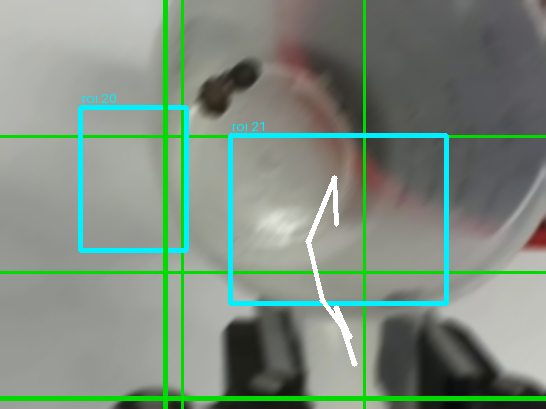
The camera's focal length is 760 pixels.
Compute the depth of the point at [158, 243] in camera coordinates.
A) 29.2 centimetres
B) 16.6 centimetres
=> A) 29.2 centimetres
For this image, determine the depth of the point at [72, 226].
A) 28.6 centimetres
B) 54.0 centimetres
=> A) 28.6 centimetres
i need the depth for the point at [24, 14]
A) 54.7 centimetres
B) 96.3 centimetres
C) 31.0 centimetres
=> C) 31.0 centimetres
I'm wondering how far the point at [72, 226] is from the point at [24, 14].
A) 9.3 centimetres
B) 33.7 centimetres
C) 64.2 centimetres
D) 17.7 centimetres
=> A) 9.3 centimetres
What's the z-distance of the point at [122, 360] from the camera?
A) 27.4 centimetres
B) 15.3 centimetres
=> A) 27.4 centimetres
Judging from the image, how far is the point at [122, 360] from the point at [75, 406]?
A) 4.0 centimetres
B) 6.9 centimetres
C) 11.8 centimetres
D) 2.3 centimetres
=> D) 2.3 centimetres
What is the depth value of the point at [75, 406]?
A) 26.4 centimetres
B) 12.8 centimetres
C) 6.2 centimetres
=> A) 26.4 centimetres
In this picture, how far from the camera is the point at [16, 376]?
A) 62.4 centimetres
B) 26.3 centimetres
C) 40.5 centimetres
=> B) 26.3 centimetres
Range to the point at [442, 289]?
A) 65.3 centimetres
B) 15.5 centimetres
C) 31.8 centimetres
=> B) 15.5 centimetres
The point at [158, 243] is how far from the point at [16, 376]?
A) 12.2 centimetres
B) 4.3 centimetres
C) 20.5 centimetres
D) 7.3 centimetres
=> D) 7.3 centimetres
